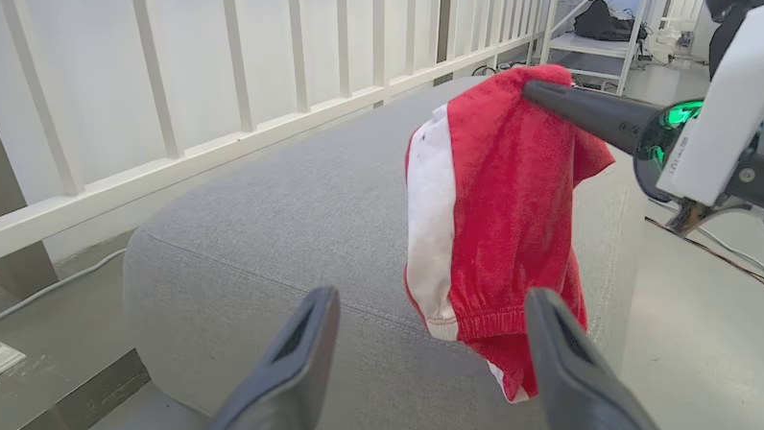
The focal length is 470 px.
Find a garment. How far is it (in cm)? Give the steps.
Position in the image: (499, 158)
Edge pixels: (477, 352), (525, 67)
Span in pixels = sqrt((525 - 477)**2 + (352 - 67)**2) = 289 px
Physical span ~ 16.0 cm
Depth = focal length * physical span / span in pixels = 470 * 16.0 / 289 = 26.0 cm
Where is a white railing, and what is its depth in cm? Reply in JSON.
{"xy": [499, 19], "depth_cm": 250.6}
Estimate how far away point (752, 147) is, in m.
0.18
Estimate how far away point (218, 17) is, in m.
1.07
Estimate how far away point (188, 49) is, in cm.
103.2
